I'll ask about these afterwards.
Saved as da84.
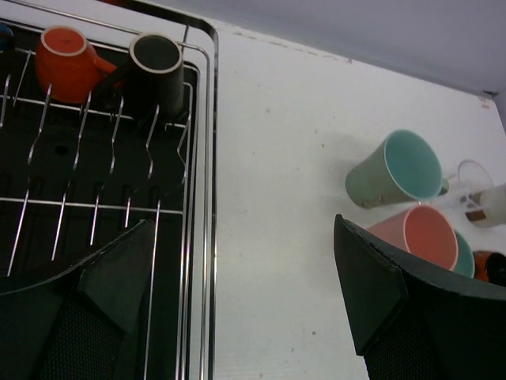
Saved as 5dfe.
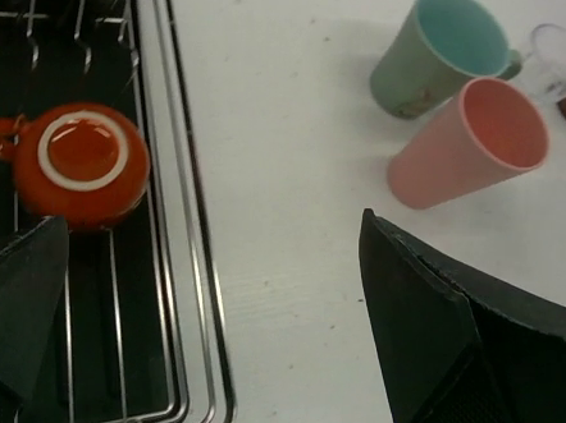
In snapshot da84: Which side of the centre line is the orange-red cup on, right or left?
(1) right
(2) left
(2) left
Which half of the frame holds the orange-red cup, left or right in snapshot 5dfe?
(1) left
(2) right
(2) right
